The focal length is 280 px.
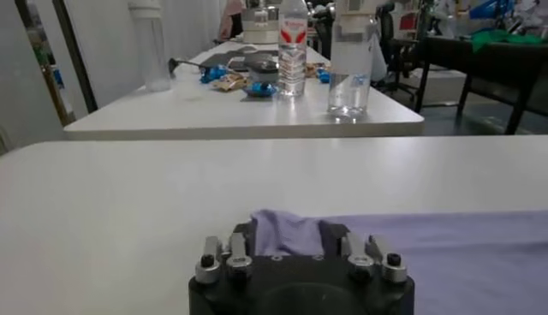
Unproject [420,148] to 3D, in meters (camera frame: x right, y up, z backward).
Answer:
(0.188, 0.017, -0.361)

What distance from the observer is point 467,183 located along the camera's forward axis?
285mm

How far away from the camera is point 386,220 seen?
0.775 ft

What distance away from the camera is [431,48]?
101.37 inches

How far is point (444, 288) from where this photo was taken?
17.7cm

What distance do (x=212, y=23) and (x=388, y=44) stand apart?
112.17 inches

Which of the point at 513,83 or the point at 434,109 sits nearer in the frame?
the point at 513,83

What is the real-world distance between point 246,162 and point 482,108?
12.214ft

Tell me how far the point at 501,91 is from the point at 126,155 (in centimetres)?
282.9

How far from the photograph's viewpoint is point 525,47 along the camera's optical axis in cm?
172.1

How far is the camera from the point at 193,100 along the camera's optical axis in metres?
0.600

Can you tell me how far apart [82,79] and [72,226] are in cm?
169.5

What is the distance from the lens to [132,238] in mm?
222

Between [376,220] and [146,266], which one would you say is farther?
[376,220]

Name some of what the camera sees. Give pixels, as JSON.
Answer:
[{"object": "water bottle", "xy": [293, 44]}]

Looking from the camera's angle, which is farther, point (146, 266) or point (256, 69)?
point (256, 69)

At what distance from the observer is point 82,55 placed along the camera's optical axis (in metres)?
1.605

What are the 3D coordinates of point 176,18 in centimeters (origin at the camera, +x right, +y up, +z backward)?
(-106.6, 156.8, -306.7)
